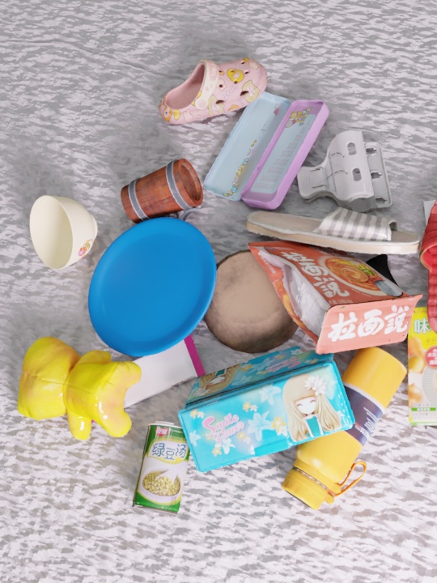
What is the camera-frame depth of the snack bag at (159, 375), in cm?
112.4
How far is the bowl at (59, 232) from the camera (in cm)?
119.6
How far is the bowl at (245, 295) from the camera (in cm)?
112.4
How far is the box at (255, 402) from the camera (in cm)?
102.2
